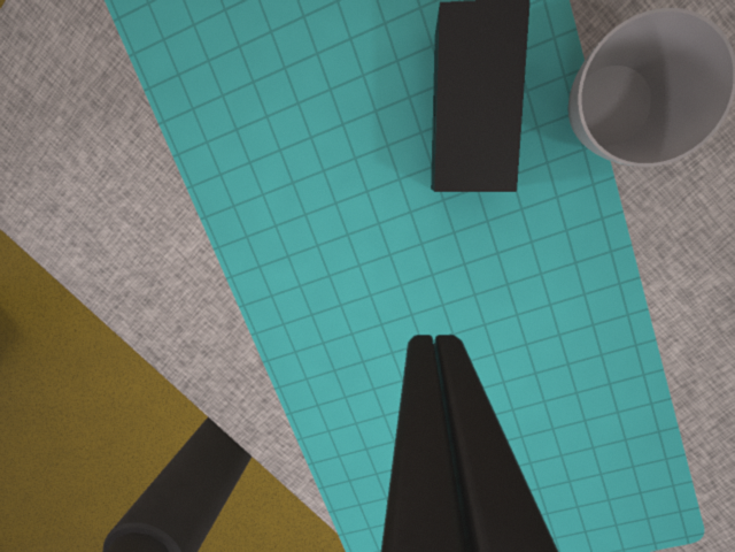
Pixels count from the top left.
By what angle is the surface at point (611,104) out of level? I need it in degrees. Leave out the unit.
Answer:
0
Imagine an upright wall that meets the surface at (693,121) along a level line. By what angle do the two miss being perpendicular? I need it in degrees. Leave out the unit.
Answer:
78
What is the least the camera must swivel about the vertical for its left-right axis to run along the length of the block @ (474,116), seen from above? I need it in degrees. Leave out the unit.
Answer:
90
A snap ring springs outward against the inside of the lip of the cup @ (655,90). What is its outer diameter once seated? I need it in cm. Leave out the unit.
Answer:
9
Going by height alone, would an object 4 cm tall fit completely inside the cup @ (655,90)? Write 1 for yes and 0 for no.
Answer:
1
